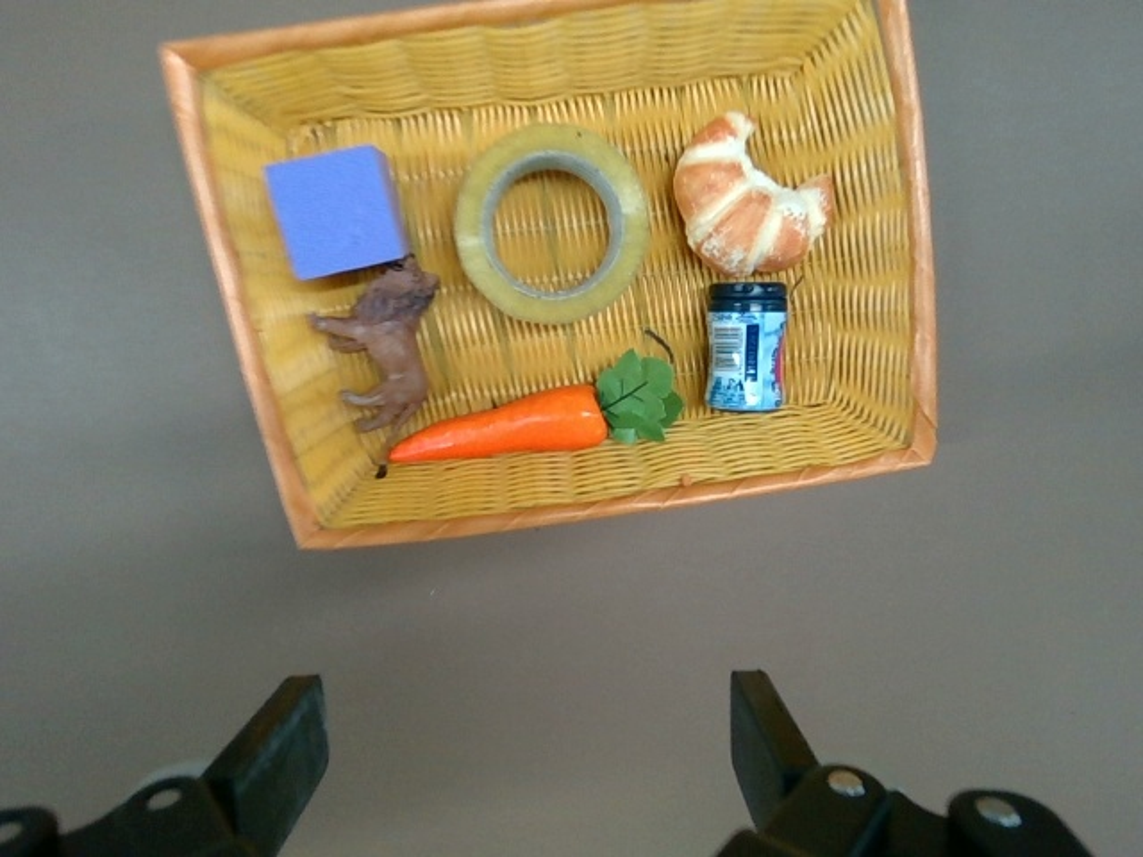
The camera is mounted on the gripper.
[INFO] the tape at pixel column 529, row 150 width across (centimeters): 11
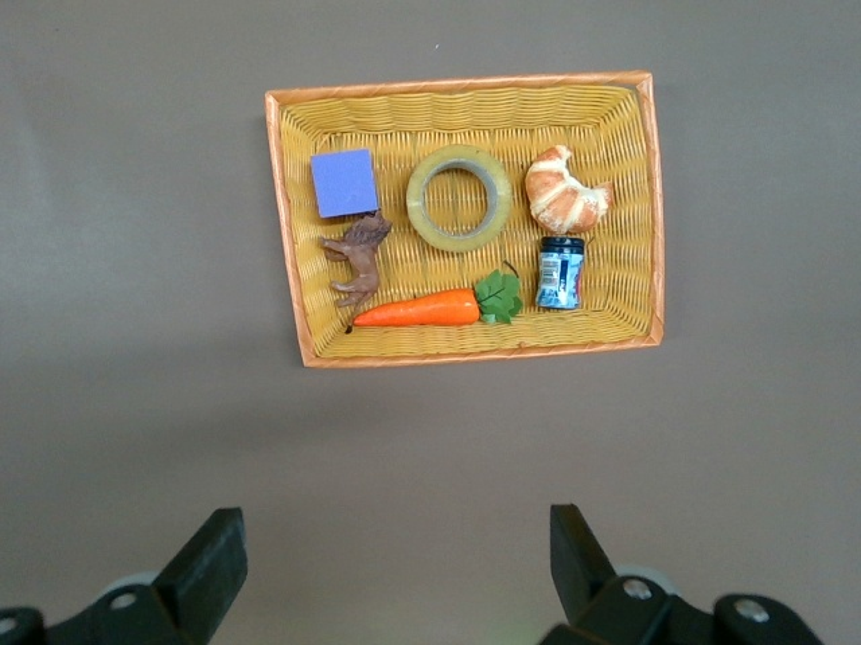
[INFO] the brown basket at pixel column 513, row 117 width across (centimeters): 40
